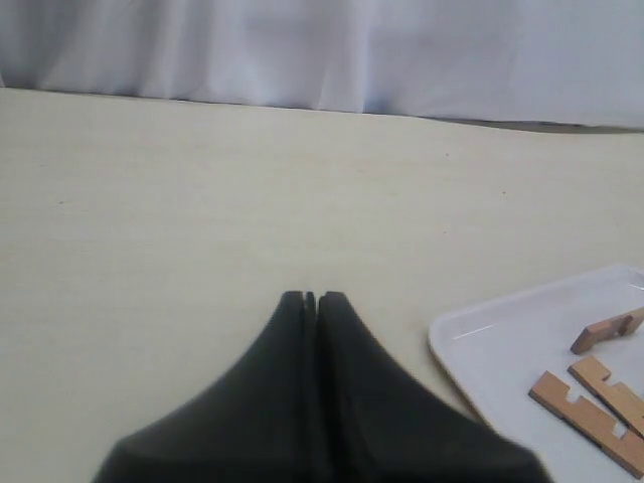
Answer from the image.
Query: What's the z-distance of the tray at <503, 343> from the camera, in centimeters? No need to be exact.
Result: about 36 cm
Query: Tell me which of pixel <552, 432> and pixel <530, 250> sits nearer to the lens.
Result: pixel <552, 432>
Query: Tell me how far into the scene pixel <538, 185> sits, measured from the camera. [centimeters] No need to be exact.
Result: about 57 cm
